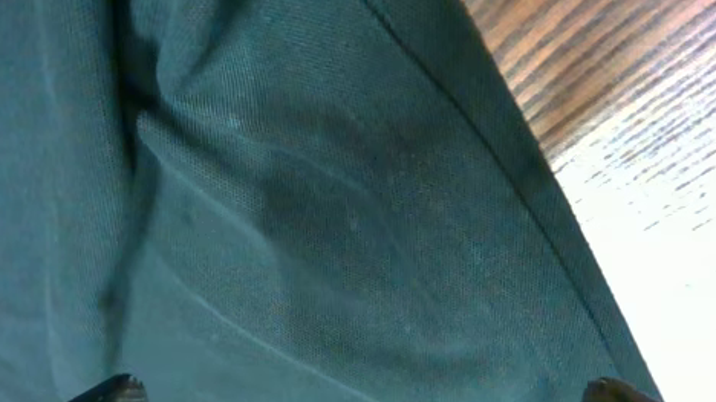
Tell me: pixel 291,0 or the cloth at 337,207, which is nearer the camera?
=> Pixel 291,0
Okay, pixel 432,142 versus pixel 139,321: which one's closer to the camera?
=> Pixel 432,142
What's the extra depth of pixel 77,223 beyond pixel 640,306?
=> 2.8 cm
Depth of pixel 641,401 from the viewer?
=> 7.7 cm
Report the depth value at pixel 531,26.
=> 10.8 cm
